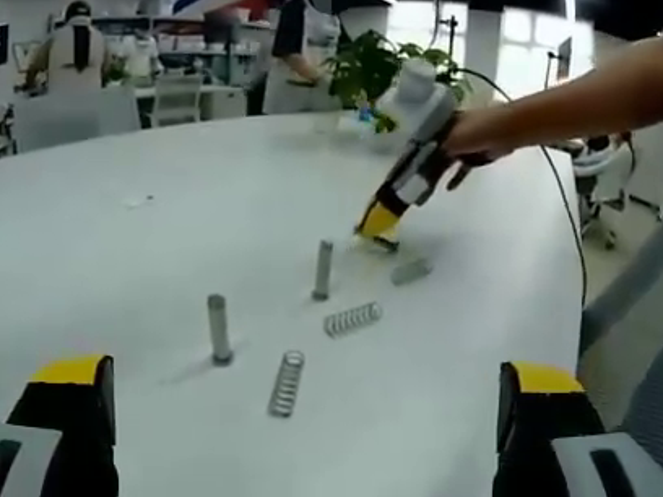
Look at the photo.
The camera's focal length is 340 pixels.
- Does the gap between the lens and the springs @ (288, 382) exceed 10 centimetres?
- Yes.
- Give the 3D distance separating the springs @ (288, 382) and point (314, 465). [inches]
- Just about 2.5 inches.
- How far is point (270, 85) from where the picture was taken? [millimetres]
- Point (270, 85) sits about 1550 millimetres away.
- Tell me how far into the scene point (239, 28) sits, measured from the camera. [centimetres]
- 341.4 centimetres, roughly.
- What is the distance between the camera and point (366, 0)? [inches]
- 189.4 inches or so.
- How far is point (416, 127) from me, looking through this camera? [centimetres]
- Its depth is about 31.9 centimetres.
